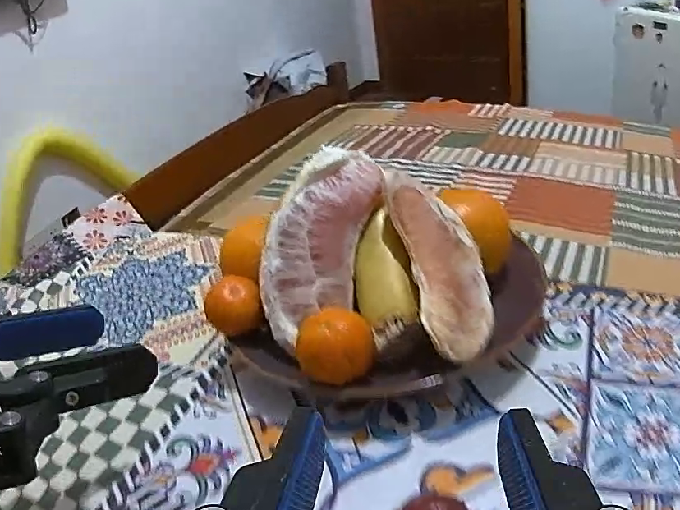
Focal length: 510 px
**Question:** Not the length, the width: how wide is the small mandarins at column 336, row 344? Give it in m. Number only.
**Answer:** 0.04

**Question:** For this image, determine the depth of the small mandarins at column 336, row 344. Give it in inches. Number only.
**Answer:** 9

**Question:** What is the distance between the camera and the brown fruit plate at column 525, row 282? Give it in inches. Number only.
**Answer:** 12

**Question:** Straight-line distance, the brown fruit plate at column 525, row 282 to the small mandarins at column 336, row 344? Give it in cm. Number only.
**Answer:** 13

